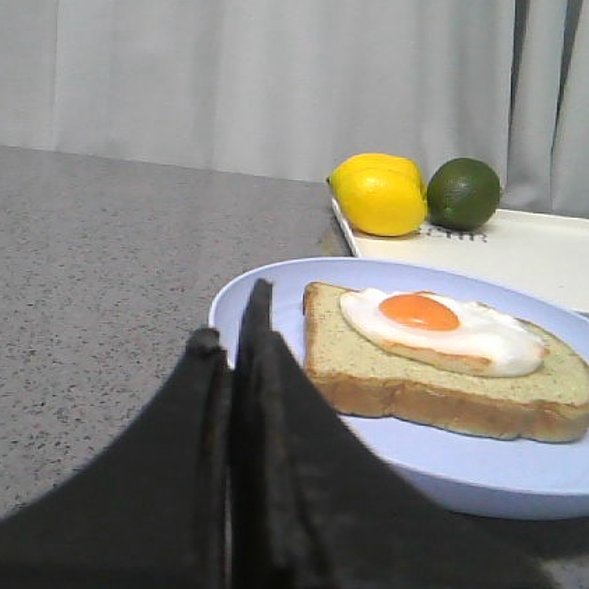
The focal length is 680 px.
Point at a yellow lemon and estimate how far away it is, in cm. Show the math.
Pixel: (380, 198)
Endpoints: (338, 200), (425, 200)
Size in the image = 425 - 338 = 87 px
Physical size ≈ 7.4 cm
Distance = focal length · physical size / size in the image = 680 · 7.4 / 87 = 57.8 cm
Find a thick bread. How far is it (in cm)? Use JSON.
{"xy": [552, 404], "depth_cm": 30.6}
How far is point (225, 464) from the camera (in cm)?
9.0
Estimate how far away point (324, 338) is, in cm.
34.1
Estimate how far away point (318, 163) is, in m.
0.798
